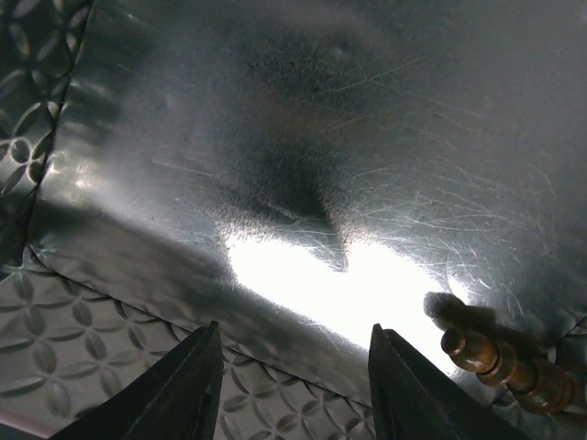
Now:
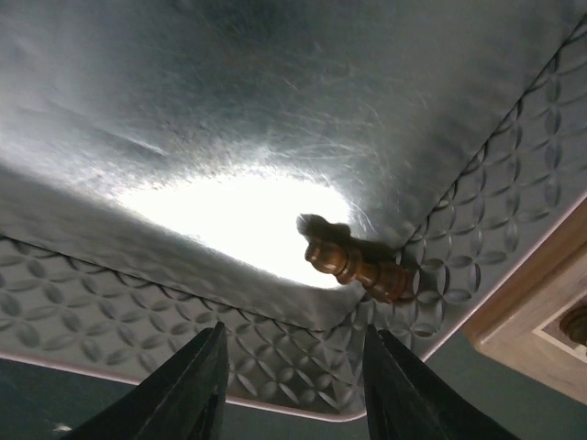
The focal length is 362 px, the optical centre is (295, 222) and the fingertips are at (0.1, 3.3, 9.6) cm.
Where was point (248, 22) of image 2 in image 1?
[411, 73]
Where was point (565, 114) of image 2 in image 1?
out of view
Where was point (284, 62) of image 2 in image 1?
[446, 119]
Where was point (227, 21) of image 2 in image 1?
[388, 72]
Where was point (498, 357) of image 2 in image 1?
out of view
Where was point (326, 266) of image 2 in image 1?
[471, 362]
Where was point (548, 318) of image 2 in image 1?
out of view
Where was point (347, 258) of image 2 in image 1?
[498, 354]
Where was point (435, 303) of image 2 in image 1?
out of view
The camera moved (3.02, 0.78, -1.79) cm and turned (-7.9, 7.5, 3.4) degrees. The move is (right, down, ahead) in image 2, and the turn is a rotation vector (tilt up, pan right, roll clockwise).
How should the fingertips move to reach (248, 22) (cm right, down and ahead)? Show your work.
Same point in image 1: (411, 73)
Lens distortion: small
With the camera's turn undone = (411, 73) rotated by (7.9, -7.5, -3.4) degrees = (356, 11)
Parallax in x = 356 - 248 = 108 px
Pixels from centre = 356 - 295 = 61 px
Depth = (focal length * move right - pixels from centre * move ahead) / parallax = (362 * 3.02 - 61 * (-1.79)) / 108 = (1093.24 - (-109.19)) / 108 = 1202.43 / 108 = 11.1 cm
Right of the camera = (x - centre x) * depth / focal length = (248 - 295) * 11.1 / 362 = -1.4 cm
Down from the camera = (y - centre y) * depth / focal length = (22 - 222) * 11.1 / 362 = -6.1 cm
Offset = (right, down, depth) - fingertips = (-1.4, -6.1, 11.1) - (0.1, 3.3, 9.6) = (-1.5, -9.4, 1.5) cm
Between the fingers? no
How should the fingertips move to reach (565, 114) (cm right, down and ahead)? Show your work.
Same point in image 1: out of view, so can't triangulate
Depth by eye: about 11.6 cm
Right of the camera: about 8.8 cm
Down from the camera: about -3.5 cm
Offset = (right, down, depth) - fingertips = (8.8, -3.5, 11.6) - (0.1, 3.3, 9.6) = (8.7, -6.8, 2.0) cm
Between the fingers? no
